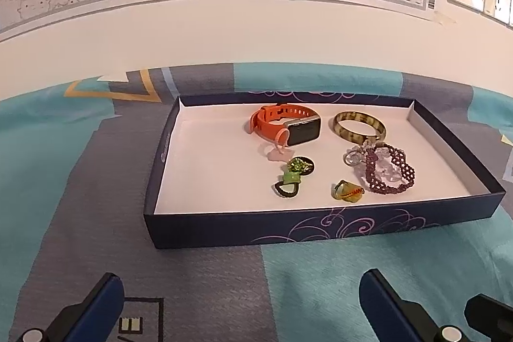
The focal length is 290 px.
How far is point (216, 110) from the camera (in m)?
0.317
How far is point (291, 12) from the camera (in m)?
0.330
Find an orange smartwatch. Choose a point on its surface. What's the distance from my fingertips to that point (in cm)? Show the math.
Where the fingertips would meet: at (239, 267), depth: about 13.1 cm
Orange smartwatch: at (300, 130), depth: about 27.1 cm
Ahead = object depth - fingertip depth = 27.1 - 13.1 = 14.0 cm
Right of the fingertips: about 5.7 cm
Down from the fingertips: about -9.3 cm
Distance = sqrt(ahead^2 + right^2 + down^2) = sqrt(14.0^2 + 5.7^2 + (-9.3)^2) = 17.7 cm
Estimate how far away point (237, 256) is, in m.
0.185
